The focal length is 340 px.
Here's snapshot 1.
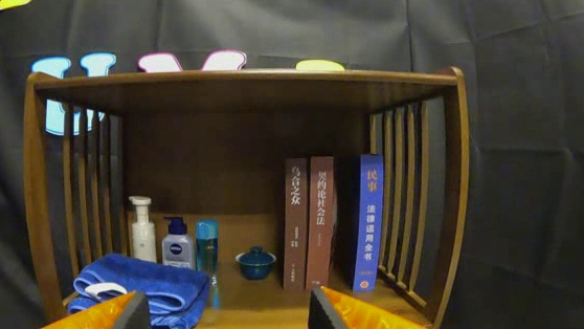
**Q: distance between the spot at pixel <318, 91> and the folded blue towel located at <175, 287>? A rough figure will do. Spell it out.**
Thirty-seven centimetres.

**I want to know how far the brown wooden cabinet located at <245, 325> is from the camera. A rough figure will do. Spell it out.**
Forty-four centimetres.

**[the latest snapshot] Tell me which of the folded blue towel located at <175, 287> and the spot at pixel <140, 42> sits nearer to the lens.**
The folded blue towel located at <175, 287>.

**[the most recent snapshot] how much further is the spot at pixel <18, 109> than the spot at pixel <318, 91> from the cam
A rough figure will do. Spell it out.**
Forty-two centimetres.

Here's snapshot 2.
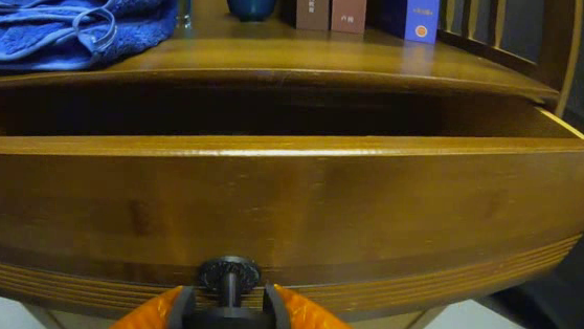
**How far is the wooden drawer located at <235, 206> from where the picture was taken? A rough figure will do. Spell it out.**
Twelve centimetres.

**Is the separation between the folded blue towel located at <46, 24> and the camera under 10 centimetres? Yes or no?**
No.

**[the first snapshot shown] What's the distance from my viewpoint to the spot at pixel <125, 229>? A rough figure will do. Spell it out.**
Sixty-four centimetres.

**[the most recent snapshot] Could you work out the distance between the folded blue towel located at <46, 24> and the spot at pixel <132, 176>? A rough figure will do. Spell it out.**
Fifteen centimetres.

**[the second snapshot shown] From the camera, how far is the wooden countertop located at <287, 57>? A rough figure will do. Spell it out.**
Twenty-two centimetres.

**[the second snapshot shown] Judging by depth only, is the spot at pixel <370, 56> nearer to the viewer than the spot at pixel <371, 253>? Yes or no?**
No.

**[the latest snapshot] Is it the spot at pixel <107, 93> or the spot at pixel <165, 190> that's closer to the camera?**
The spot at pixel <165, 190>.

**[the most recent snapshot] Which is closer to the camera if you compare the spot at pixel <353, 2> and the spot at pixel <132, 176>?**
The spot at pixel <132, 176>.

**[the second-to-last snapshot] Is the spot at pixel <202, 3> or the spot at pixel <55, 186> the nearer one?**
The spot at pixel <55, 186>.

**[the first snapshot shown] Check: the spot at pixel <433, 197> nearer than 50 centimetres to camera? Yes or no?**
No.

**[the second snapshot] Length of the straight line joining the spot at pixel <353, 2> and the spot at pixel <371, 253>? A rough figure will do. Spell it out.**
Thirty-one centimetres.

